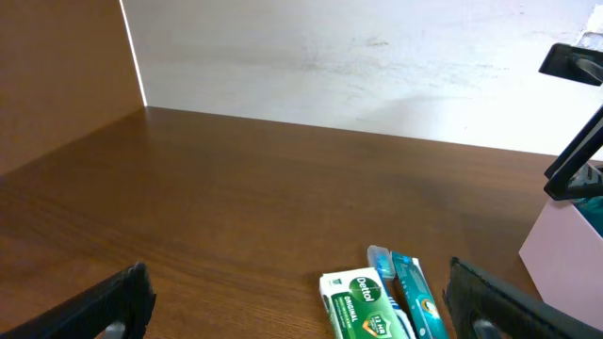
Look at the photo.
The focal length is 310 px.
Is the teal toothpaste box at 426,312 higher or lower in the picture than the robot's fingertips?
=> Lower
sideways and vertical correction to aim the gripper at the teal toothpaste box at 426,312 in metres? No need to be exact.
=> 0.10 m to the right; 0.15 m down
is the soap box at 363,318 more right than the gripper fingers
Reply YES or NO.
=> YES
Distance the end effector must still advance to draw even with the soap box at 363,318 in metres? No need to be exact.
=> 0.09 m
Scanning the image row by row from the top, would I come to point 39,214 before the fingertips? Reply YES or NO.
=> YES
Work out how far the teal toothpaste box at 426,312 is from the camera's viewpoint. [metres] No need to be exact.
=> 0.26 m
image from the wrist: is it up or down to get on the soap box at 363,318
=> Down
